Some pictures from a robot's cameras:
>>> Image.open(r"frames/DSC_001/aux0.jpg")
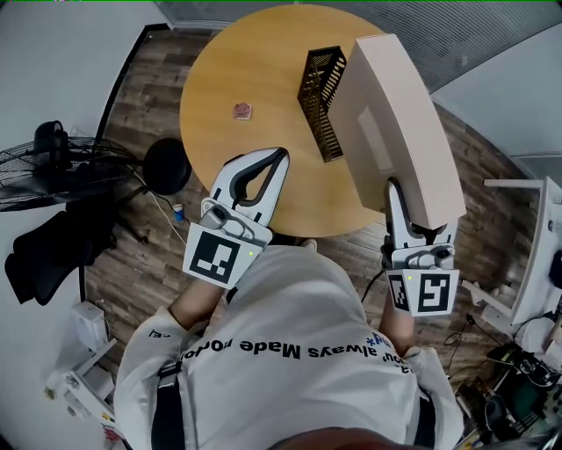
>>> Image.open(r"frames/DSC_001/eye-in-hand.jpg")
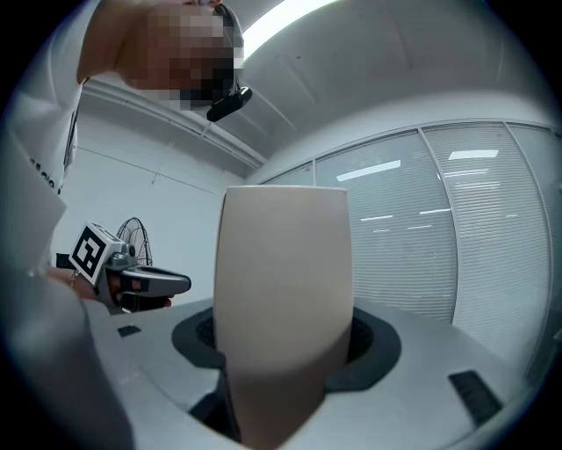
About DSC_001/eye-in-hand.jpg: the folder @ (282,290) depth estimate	6.2 cm
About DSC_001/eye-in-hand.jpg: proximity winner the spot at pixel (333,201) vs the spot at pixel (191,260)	the spot at pixel (333,201)
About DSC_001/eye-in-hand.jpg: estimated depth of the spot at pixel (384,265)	79.6 cm
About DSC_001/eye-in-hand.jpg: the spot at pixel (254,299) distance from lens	6.0 cm
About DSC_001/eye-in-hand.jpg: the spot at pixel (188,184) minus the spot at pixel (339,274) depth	155.9 cm
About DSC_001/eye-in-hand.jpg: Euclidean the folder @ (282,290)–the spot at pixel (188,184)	214.5 cm
